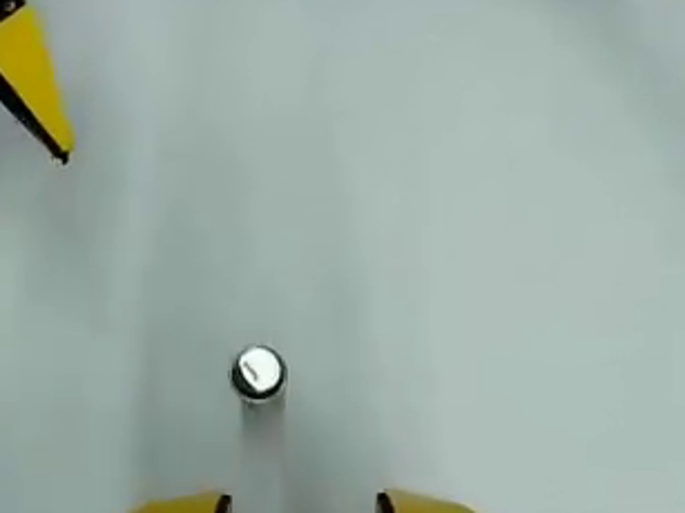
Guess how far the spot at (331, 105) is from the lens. Roughly 22.6 centimetres
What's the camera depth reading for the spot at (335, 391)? Roughly 17.2 centimetres
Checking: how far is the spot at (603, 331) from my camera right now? Roughly 19.8 centimetres
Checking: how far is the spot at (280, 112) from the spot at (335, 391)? Roughly 13.3 centimetres
